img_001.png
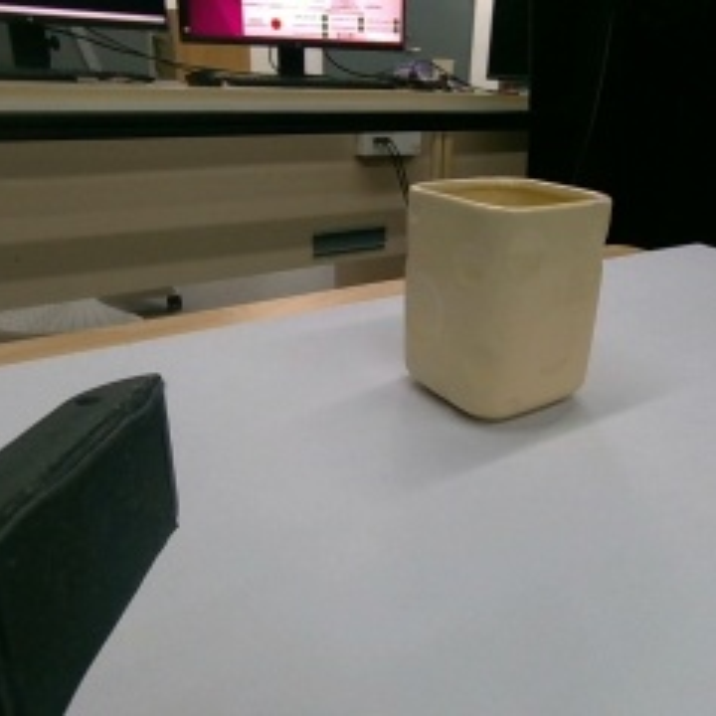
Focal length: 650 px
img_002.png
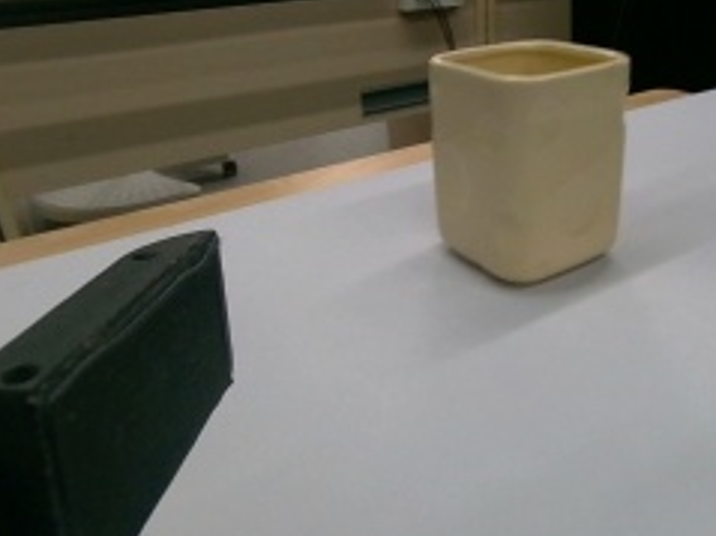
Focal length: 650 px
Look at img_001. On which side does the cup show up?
Right
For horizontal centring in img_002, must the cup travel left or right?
Left
